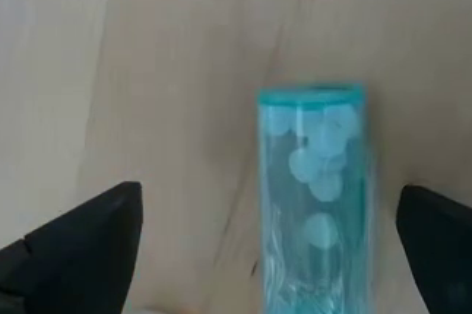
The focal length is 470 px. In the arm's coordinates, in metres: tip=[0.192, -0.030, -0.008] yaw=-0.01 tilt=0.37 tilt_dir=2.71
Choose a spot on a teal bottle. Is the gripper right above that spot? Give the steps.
Teal bottle: pixel (314, 231)
Going straight down, the gripper lands at: (273, 210)
Gap right in the picture ≈ 0.012 m
Gap up in the picture ≈ 0.002 m
Picture right, in the arm's axes = (cos(yaw), sin(yaw)) = (cos(-0.01), sin(-0.01)) = (1.000, -0.010)
Picture up, in the arm's axes = (-sin(yaw), cos(yaw)) = (0.010, 1.000)
Move = gap right × picture right + gap up × picture up = 0.012 × (1.000, -0.010) + 0.002 × (0.010, 1.000) = (0.012, 0.002) m
New position = tip + move = (0.192, -0.030) + (0.012, 0.002) = (0.204, -0.028) m
Length of the move = √(0.012² + 0.002²) = 0.012 m
Lined up (within 0.02 m)? 0.012 < 0.02, so yes
